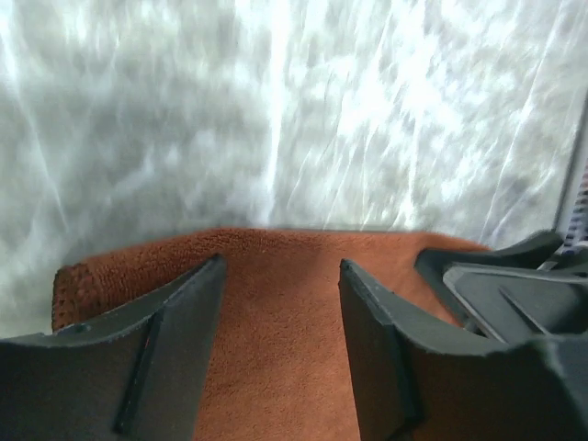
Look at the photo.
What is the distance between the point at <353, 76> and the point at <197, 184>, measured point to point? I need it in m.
0.097 m

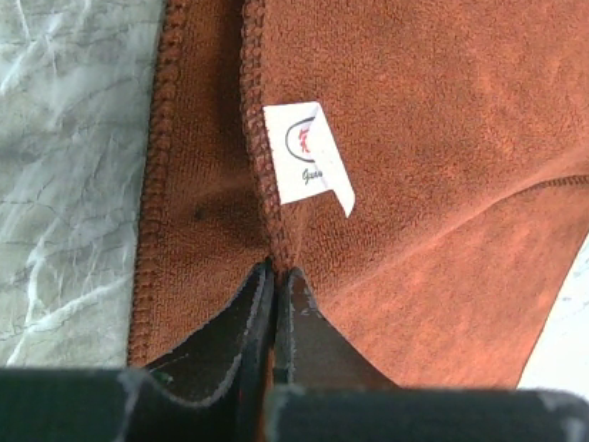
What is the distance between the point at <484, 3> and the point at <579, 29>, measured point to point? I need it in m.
0.065 m

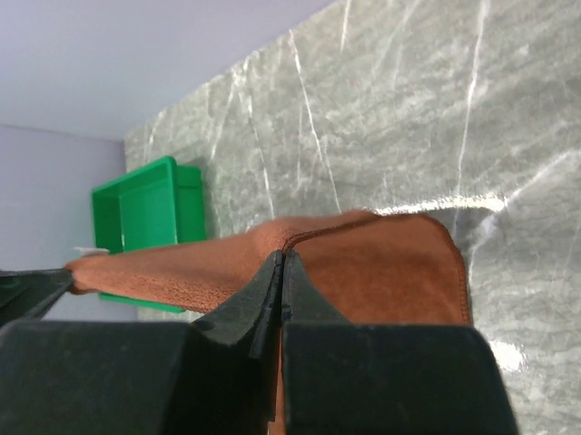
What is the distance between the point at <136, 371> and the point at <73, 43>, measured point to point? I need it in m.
0.542 m

